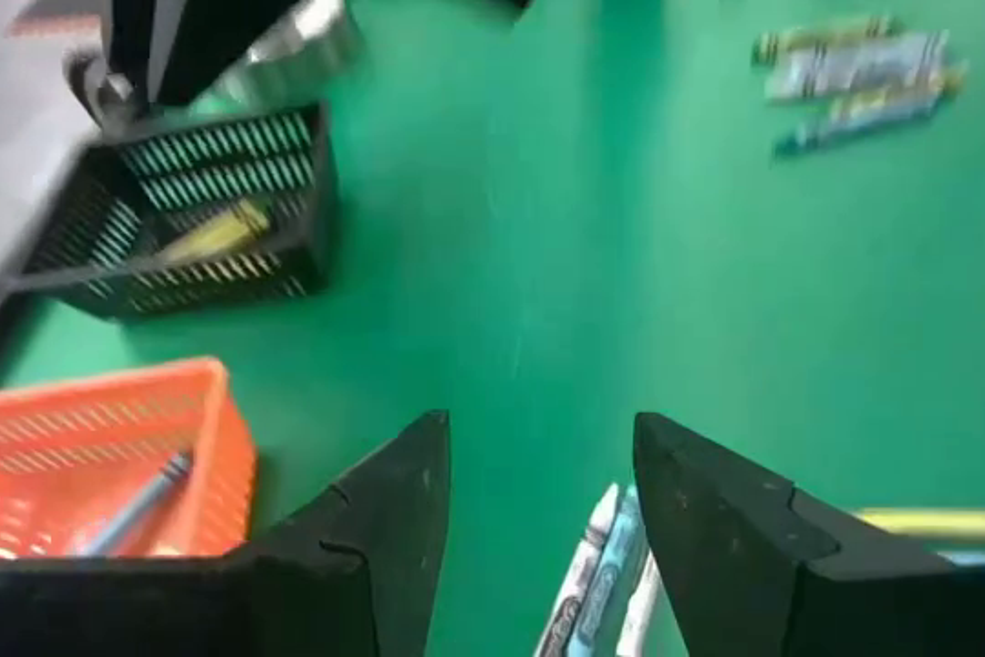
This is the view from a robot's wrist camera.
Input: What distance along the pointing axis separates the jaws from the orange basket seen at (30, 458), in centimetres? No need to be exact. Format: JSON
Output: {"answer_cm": 13}
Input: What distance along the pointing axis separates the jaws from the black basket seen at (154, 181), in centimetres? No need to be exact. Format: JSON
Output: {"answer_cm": 27}
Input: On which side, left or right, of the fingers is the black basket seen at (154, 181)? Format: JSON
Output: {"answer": "left"}
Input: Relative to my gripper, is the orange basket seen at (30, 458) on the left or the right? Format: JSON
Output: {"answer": "left"}
